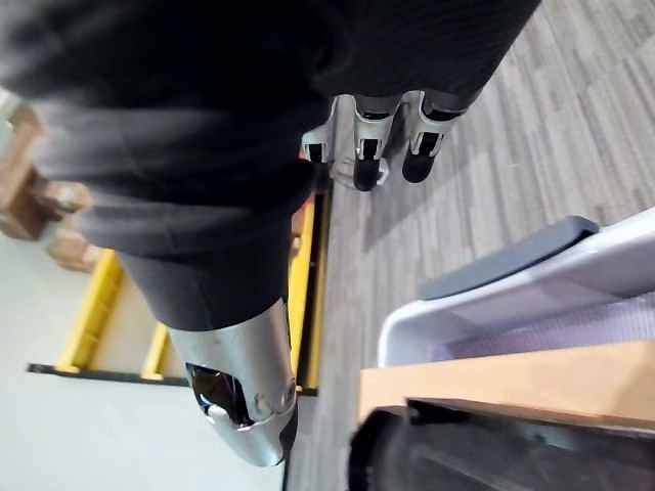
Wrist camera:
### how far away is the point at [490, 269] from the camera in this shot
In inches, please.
The point at [490, 269] sits about 9.5 inches away.

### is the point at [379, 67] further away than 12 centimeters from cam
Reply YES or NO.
NO

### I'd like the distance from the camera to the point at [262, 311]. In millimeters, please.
Its depth is about 61 millimeters.

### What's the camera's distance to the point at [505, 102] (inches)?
Roughly 38.2 inches.

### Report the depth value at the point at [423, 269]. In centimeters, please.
About 118.3 centimeters from the camera.

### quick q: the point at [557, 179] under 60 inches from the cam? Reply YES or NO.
YES

